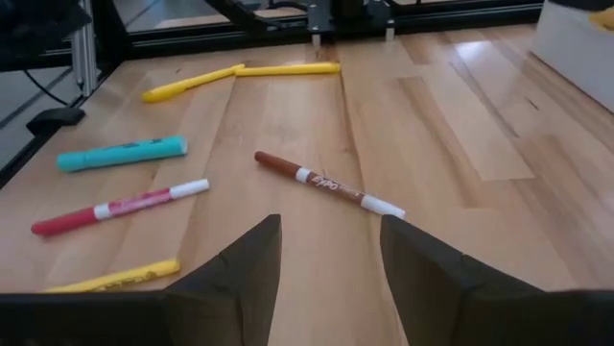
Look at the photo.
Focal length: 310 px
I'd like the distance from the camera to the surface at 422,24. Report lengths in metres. 0.453
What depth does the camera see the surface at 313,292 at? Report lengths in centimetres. 19.2
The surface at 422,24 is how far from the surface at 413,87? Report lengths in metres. 0.168
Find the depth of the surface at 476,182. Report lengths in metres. 0.242
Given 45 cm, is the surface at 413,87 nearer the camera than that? yes
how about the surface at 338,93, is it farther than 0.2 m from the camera yes
